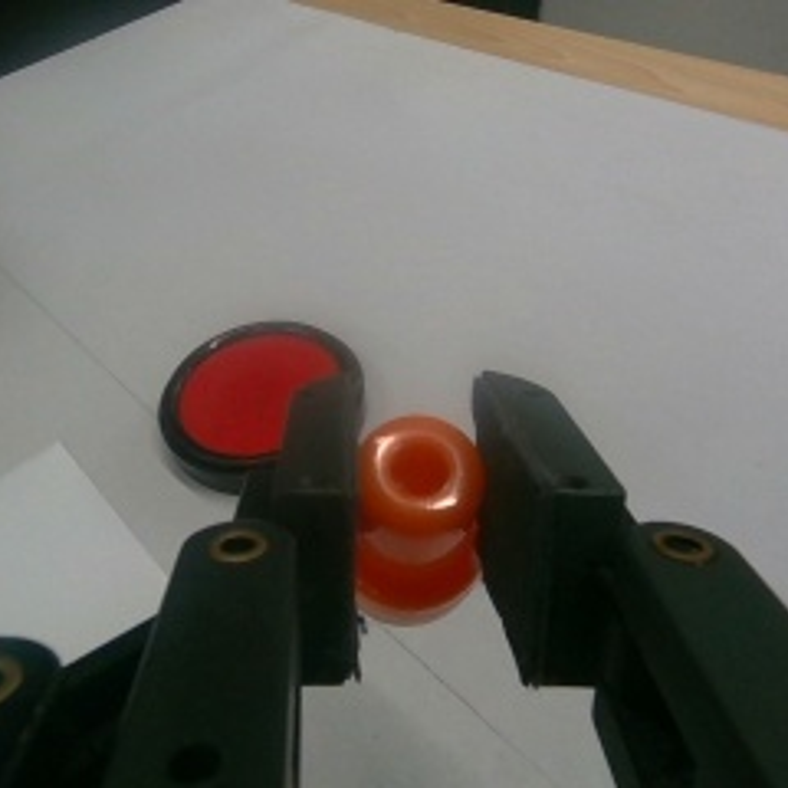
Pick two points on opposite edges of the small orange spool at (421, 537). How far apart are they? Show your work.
Real span ~ 2.9 cm
Edges: (421, 418), (421, 622)
Span in the image = 622 - 418 = 204 px
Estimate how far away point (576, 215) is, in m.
0.307
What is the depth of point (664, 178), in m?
0.317
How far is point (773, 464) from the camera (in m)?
0.210
